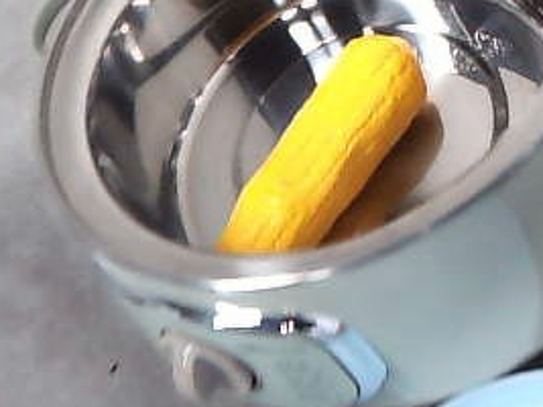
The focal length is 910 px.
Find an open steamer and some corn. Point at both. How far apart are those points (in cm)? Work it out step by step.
Open steamer: pixel (401, 292), depth ≈ 30.3 cm
Corn: pixel (328, 145), depth ≈ 38.1 cm
Offset in the image plane ≈ 5.0 cm
Depth offset = 38.1 - 30.3 = 7.8 cm
Distance = √(offset in the image plane² + depth offset²) = √(5.0² + 7.8²) = 9.3 cm
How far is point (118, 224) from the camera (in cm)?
34.7
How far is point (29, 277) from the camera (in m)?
0.521
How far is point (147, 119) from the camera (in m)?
0.433
